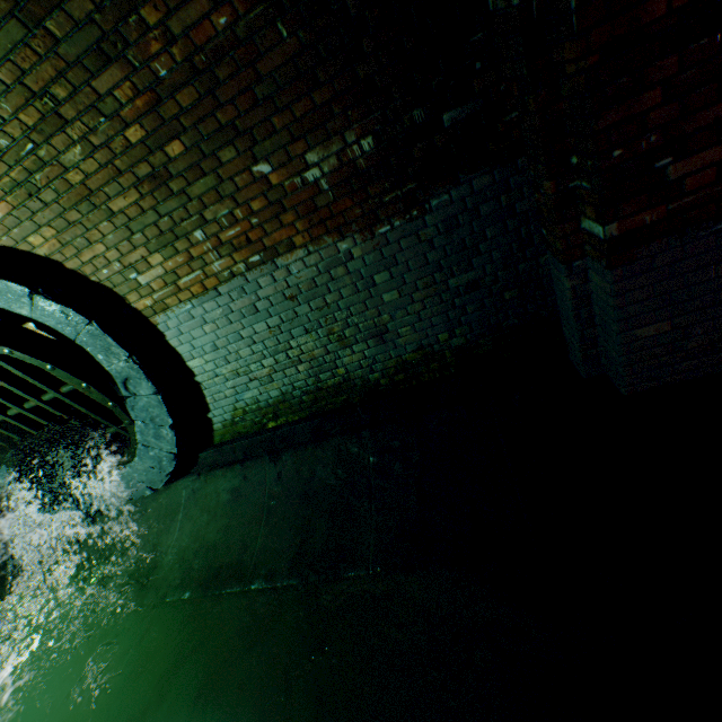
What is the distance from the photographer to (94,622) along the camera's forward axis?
392 cm

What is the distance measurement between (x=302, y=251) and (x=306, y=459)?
2190mm

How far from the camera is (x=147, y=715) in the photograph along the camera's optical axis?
2855 millimetres

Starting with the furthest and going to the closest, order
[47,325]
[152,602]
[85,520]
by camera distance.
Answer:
[85,520] > [152,602] > [47,325]

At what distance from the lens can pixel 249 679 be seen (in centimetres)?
274

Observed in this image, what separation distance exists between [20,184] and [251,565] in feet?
11.9

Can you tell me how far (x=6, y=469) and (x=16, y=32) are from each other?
5008mm

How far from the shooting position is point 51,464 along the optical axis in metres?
4.68

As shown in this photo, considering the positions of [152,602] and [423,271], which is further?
[152,602]

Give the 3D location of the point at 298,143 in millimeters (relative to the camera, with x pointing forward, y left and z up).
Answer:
(2498, 433, 1503)

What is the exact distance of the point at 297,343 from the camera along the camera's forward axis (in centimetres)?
349

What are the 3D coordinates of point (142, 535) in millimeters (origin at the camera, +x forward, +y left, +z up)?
(4418, 2671, -2133)

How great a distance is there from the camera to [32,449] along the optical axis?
454 cm

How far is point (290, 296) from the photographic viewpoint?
3.21 m

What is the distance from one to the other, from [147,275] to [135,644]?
3482 millimetres

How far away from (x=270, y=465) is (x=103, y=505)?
2805mm

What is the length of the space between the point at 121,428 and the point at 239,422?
133cm

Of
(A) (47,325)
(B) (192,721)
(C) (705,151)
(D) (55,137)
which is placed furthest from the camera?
(A) (47,325)

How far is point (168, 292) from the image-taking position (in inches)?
130

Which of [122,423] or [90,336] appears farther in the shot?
[122,423]

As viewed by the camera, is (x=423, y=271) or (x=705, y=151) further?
(x=423, y=271)

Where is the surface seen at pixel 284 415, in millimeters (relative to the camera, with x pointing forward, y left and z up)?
(4039, 852, -612)

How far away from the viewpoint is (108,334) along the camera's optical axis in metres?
3.31
